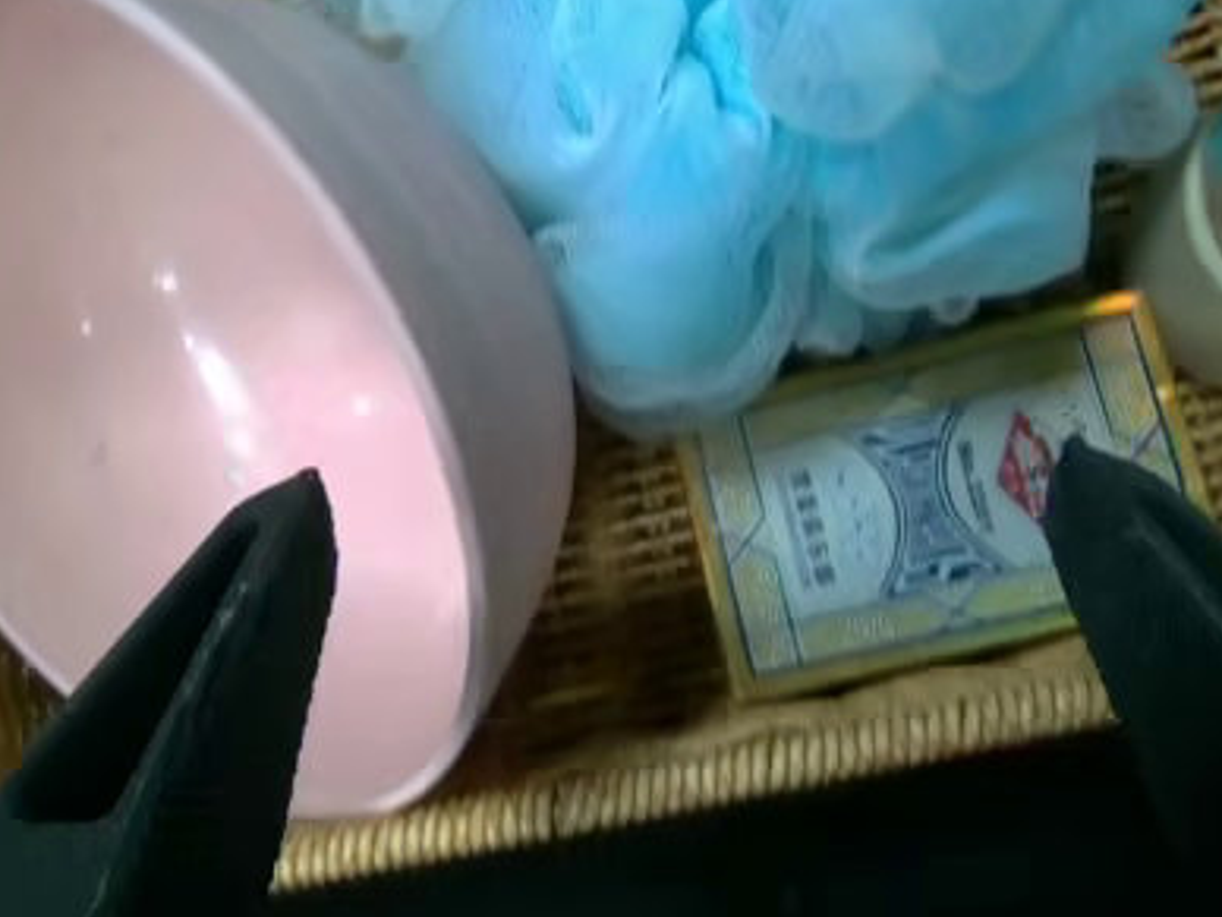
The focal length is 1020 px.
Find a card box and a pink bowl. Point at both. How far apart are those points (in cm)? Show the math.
Card box: pixel (927, 493), depth ≈ 19.9 cm
Pink bowl: pixel (155, 341), depth ≈ 20.2 cm
Gap across the image ≈ 15.6 cm
Depth gap = 20.2 - 19.9 = 0.3 cm
Total distance = √(gap across the image² + depth gap²) = √(15.6² + 0.3²) = 15.6 cm
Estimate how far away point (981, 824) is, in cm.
21.7
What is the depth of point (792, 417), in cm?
20.5
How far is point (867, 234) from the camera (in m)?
0.16
